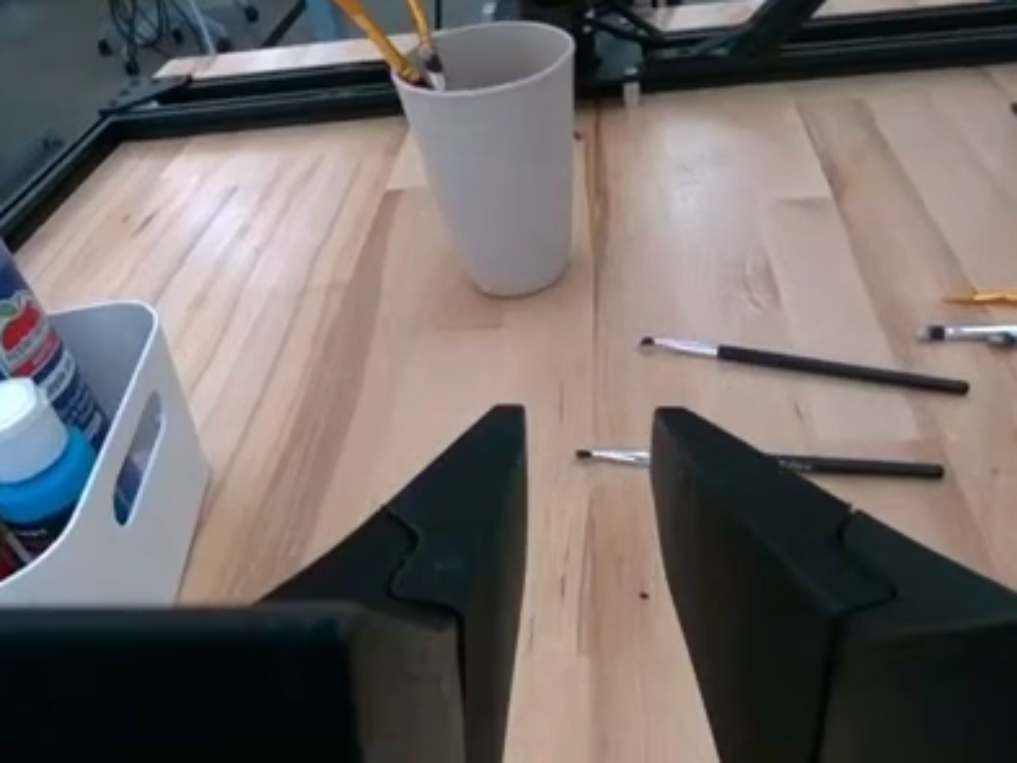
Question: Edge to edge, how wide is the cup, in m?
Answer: ~0.070 meters.

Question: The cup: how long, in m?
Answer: ~0.132 meters.

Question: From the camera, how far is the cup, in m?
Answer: ~0.362 meters.

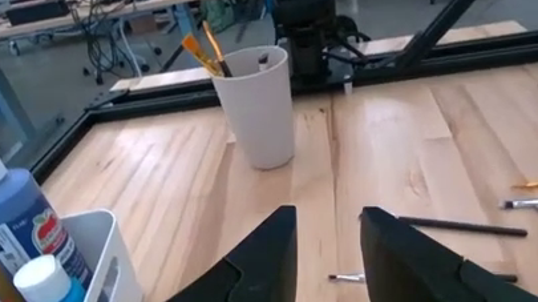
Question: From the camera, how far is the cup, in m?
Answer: ~0.433 meters.

